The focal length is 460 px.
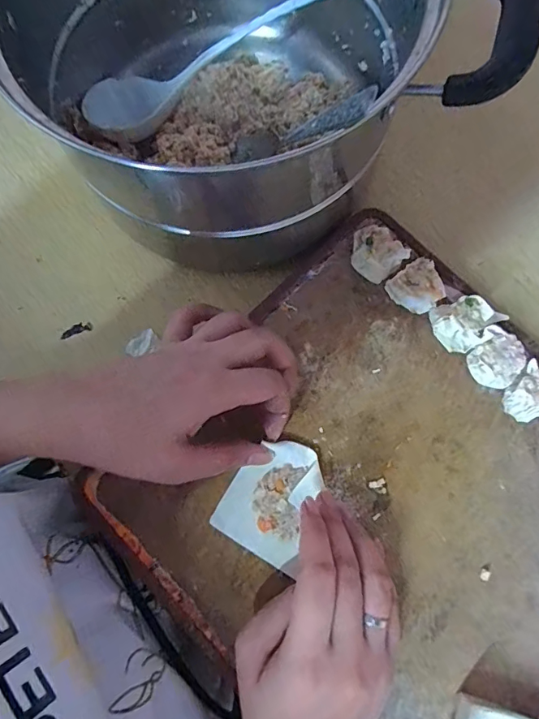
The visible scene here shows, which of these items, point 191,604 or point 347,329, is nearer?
point 191,604

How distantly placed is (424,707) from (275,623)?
11.3 centimetres

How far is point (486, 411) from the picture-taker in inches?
12.33

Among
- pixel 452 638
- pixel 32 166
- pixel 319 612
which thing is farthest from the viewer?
pixel 32 166

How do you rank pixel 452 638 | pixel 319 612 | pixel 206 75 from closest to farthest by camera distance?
1. pixel 319 612
2. pixel 452 638
3. pixel 206 75

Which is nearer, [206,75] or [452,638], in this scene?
[452,638]

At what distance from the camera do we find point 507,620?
28.4 centimetres

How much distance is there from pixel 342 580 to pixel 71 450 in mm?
160

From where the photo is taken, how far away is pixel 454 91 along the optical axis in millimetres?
230

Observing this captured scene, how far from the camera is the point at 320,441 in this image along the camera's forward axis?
0.31m

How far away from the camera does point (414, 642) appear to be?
0.28 metres

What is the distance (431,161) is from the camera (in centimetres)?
37.2

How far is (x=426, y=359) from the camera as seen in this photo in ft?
1.06

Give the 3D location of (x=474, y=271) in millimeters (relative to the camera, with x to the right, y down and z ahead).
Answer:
(160, -69, 355)

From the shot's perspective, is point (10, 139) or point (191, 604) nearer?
point (191, 604)

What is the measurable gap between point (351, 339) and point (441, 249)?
0.11 metres

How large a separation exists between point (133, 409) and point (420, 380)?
0.19 metres

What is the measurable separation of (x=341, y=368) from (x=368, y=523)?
10.5 centimetres

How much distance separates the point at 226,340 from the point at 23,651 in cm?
18.1

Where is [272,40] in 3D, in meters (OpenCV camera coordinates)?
(0.002, -0.279, 0.398)

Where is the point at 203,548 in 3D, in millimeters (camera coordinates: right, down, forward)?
(-43, 122, 294)

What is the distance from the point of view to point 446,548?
29.4cm

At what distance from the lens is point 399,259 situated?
12.41 inches
